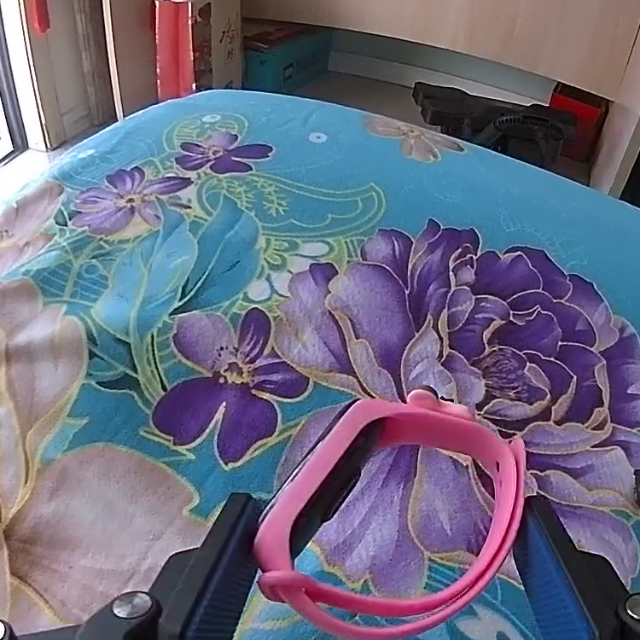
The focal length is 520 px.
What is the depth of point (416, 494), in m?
0.195
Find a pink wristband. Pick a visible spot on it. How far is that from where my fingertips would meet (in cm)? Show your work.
Where the fingertips would meet: at (382, 502), depth ≈ 13.1 cm
Pink wristband: at (437, 424), depth ≈ 12.3 cm
Forward = object depth - fingertip depth = 12.3 - 13.1 = -0.8 cm
Right of the fingertips ≈ 1.3 cm
Down from the fingertips ≈ -2.1 cm
Distance = √(forward² + right² + down²) = √((-0.8)² + 1.3² + (-2.1)²) = 2.6 cm
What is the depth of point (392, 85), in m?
1.462
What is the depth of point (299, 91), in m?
1.388
